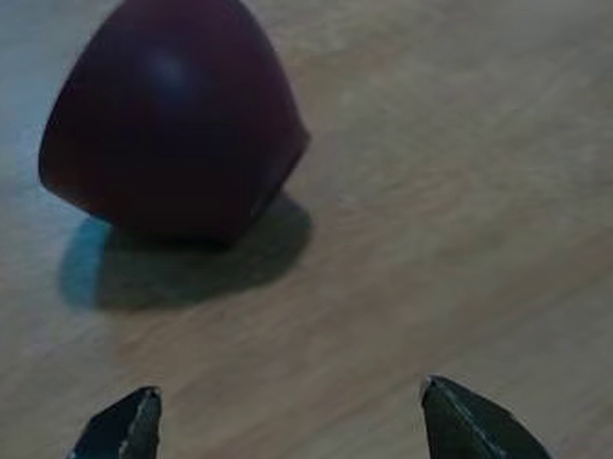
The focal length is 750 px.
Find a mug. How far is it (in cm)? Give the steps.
Location: (171, 106)
Edge pixels: (83, 49), (286, 179)
Span in the image = √((286 - 83)² + (179 - 49)²) = 241 px
Physical span ≈ 7.3 cm
Depth = focal length · physical span / span in the image = 750 · 7.3 / 241 = 22.7 cm
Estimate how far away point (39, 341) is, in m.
0.234
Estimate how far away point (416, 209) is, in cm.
25.9
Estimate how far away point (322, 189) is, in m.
0.273
